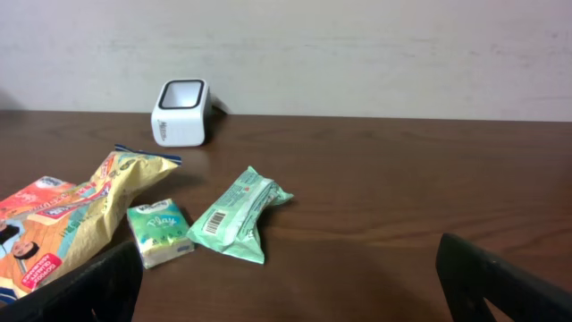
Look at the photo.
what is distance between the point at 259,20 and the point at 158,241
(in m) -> About 0.425 metres, straight-line.
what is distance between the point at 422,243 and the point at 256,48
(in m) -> About 0.438 metres, straight-line.
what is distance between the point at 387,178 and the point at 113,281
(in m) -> About 0.386 metres, straight-line.
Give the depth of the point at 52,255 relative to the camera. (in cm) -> About 24.8 centimetres.
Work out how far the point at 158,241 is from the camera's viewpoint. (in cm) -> I'd say 28.1 centimetres.
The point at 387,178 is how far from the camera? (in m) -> Approximately 0.411 metres.
